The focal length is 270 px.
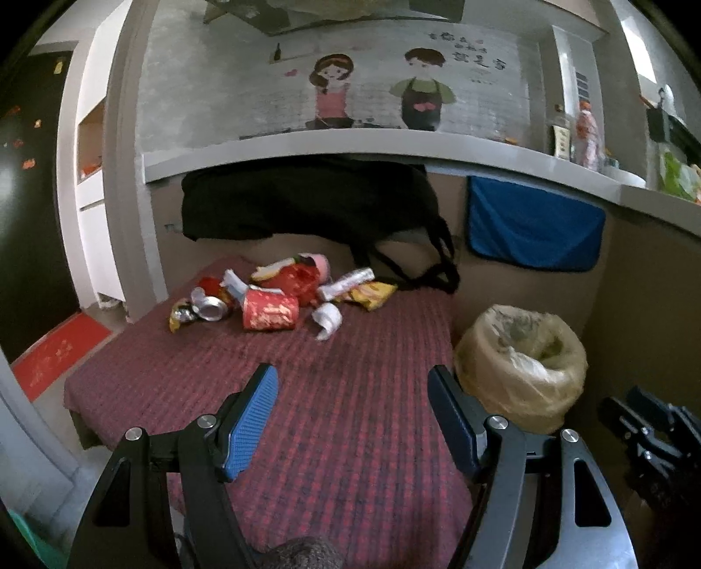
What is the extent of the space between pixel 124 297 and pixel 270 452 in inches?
36.48

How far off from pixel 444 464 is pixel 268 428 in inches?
7.47

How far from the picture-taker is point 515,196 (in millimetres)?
453

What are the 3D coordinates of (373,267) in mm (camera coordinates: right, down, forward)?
(49, -65, 602)

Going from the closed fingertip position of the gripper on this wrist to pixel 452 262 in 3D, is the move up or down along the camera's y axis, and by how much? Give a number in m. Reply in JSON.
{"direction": "up", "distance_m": 0.102}

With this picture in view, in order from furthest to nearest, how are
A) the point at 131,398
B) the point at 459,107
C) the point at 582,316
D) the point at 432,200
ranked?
the point at 459,107
the point at 582,316
the point at 432,200
the point at 131,398

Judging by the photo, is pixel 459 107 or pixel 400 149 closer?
pixel 400 149

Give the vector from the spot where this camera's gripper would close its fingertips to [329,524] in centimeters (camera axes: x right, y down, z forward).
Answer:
(-1.8, 15.9, 3.7)

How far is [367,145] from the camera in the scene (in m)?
0.474

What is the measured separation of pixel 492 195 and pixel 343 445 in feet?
1.675

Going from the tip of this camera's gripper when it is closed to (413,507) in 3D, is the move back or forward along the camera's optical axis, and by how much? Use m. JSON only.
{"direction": "forward", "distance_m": 0.051}

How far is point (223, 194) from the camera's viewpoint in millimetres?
588

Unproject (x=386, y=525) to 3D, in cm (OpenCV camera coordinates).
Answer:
(3.0, 19.5, 16.6)

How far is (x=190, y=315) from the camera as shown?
0.421 meters

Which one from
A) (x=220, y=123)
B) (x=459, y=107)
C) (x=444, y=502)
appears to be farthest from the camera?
(x=220, y=123)

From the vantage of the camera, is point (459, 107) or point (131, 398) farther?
point (459, 107)

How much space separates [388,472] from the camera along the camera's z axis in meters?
0.218

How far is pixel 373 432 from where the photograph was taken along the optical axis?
0.263 m

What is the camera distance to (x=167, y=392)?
0.938 ft

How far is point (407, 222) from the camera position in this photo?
0.528 m

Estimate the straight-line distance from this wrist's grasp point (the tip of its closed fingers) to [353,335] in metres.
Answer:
0.296

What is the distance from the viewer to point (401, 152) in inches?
18.32

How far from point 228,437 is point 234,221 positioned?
64.2cm

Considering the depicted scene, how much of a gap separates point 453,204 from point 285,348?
42.2cm

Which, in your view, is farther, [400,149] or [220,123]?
[220,123]

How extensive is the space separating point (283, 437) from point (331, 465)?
61 millimetres

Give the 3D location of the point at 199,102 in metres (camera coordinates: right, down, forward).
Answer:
(-0.612, -0.778, 0.744)
